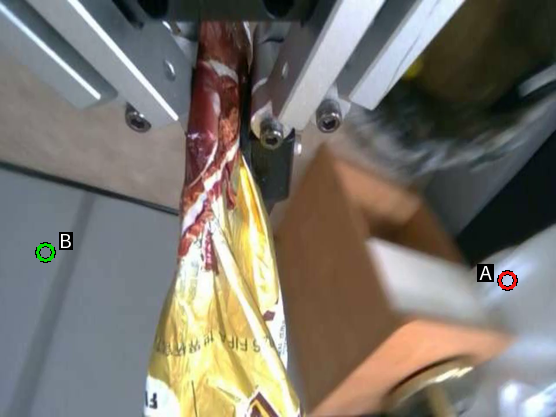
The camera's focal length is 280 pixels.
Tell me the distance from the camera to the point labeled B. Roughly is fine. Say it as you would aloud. sixty-one centimetres
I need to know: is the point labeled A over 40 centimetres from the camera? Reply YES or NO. YES
